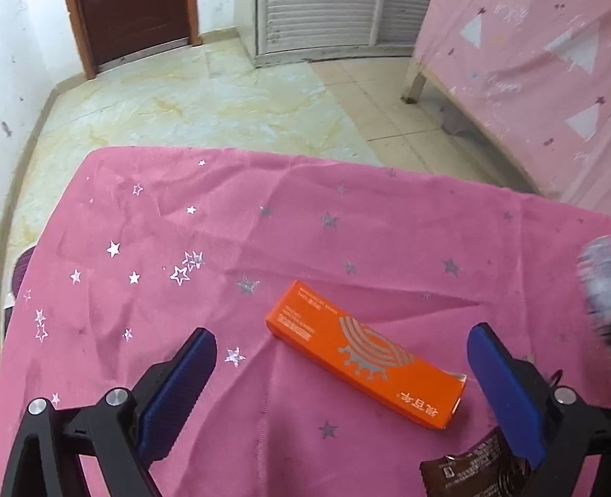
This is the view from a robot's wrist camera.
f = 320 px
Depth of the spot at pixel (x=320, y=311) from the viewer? Approximately 13.6 cm.
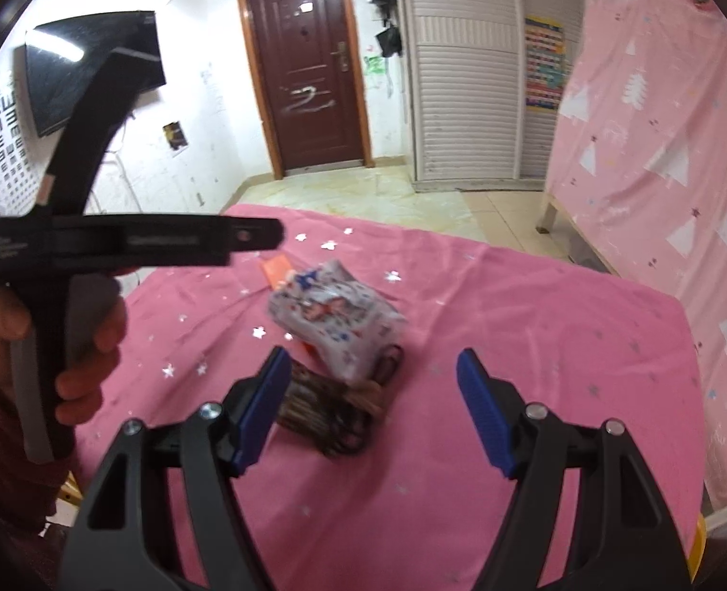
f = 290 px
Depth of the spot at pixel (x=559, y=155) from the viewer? Approximately 111.7 cm.
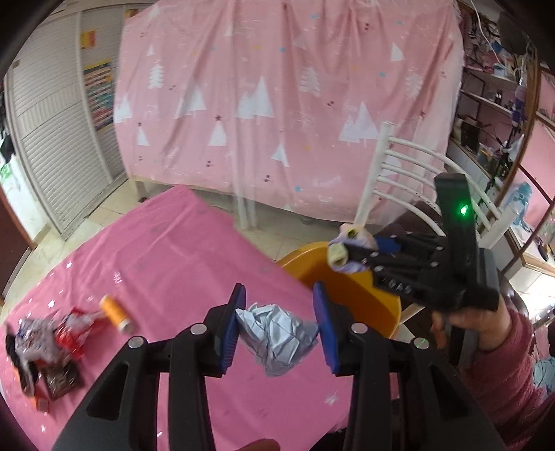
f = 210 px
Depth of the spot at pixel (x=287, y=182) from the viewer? Approximately 102.7 cm.
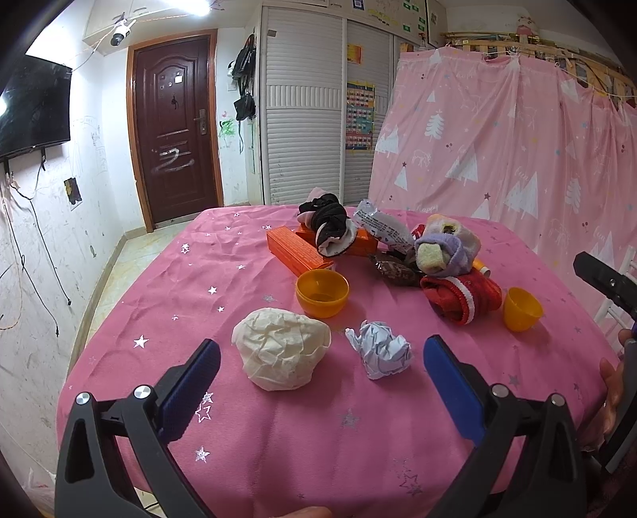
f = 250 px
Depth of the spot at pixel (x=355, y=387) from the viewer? Approximately 13.9 cm.
